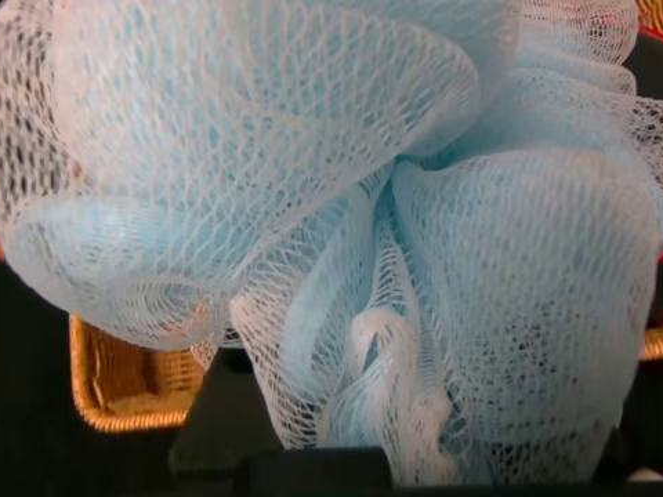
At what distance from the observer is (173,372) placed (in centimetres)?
31.5

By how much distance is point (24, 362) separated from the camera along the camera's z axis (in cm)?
33.4

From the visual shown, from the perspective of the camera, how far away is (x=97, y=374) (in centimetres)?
26.4

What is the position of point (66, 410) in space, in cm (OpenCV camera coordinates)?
(-19.4, 11.9, 32.3)

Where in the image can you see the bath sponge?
[350,207]

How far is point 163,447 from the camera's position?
31.0 cm

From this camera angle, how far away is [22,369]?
0.33m

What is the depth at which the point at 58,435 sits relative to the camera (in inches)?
12.59

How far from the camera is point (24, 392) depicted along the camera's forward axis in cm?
32.9

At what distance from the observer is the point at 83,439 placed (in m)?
0.32

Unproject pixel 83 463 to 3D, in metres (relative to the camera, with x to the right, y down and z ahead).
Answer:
(-0.177, 0.153, 0.314)
